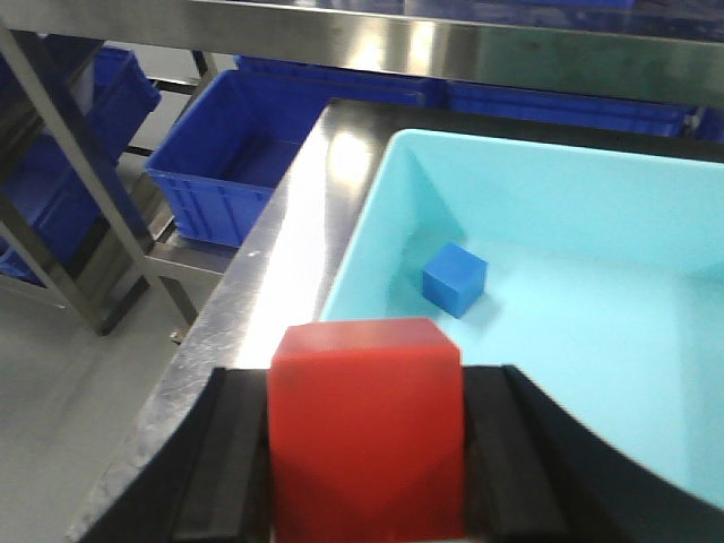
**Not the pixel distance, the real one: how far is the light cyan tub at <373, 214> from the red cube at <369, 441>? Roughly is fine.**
distance from the light cyan tub at <373, 214> to the red cube at <369, 441> is roughly 28 centimeters

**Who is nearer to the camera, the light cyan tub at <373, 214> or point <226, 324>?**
Of the light cyan tub at <373, 214> and point <226, 324>, nearest the camera position is the light cyan tub at <373, 214>.

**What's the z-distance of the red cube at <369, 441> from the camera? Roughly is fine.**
By my estimate, the red cube at <369, 441> is 10 centimeters from the camera.

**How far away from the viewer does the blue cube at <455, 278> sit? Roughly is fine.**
From the viewpoint of this photo, the blue cube at <455, 278> is 39 centimeters away.

